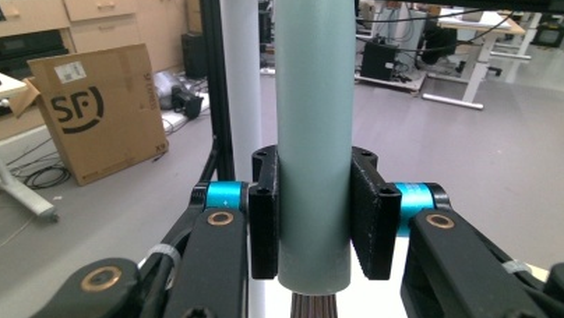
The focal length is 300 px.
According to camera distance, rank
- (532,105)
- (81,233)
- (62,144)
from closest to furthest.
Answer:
(81,233), (62,144), (532,105)

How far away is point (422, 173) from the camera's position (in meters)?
1.756

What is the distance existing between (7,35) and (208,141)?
1.412 meters

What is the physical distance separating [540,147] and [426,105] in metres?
0.862

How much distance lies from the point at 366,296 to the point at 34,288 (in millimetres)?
1250

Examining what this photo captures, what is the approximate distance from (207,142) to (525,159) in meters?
2.070

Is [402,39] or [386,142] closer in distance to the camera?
[386,142]

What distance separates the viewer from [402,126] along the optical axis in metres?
2.271

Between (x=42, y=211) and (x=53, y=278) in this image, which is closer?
(x=53, y=278)

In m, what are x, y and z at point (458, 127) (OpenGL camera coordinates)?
(1.343, 0.239, -2.290)

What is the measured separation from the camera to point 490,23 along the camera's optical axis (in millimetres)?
2389

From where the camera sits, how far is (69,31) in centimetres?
217.6

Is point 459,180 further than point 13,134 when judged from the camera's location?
No

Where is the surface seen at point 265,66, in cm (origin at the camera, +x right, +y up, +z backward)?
(-17.8, 103.4, -337.0)

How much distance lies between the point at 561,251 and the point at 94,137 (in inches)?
87.96

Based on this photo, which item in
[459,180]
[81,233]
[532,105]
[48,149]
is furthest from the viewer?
[532,105]

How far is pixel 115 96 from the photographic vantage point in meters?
1.536

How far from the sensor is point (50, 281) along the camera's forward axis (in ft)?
3.689

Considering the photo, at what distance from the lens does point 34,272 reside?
1.152 m

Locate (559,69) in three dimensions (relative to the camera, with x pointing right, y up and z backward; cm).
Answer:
(352.1, 114.5, -381.6)

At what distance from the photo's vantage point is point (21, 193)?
1441mm

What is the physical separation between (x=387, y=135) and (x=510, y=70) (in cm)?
276.0

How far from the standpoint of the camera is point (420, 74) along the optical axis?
3.178 metres
